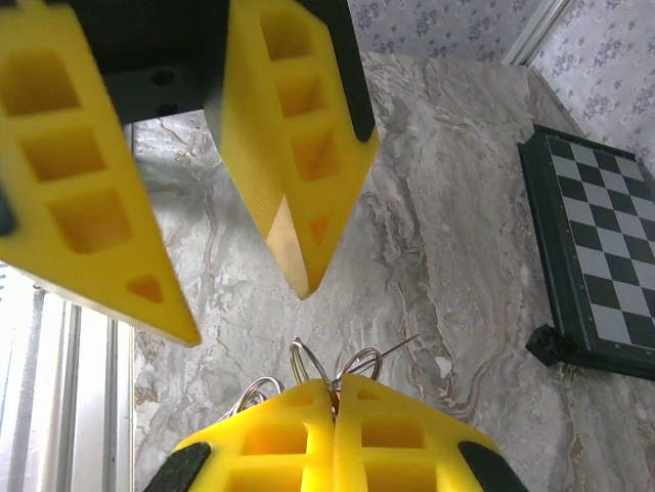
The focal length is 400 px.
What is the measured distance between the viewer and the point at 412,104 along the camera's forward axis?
0.628 m

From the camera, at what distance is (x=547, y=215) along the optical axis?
528 millimetres

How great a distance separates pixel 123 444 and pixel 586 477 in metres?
0.423

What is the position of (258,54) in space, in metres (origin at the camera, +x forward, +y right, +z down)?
(0.080, -0.014, -0.038)

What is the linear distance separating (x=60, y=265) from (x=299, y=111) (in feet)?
0.184

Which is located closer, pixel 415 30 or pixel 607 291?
pixel 607 291

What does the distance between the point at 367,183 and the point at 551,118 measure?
421mm

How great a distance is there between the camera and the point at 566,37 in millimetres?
740

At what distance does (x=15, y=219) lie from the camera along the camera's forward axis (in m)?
0.063

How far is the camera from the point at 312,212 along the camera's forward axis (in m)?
0.085

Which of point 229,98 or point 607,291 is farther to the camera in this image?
point 607,291

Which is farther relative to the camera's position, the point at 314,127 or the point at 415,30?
the point at 415,30

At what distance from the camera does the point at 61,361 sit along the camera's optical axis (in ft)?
1.087

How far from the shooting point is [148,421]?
1.058ft

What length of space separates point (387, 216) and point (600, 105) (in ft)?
1.610

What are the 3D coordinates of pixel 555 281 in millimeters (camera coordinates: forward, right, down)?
(484, 276, 43)

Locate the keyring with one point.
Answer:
(308,359)

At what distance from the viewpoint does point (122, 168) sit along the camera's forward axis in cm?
6.9
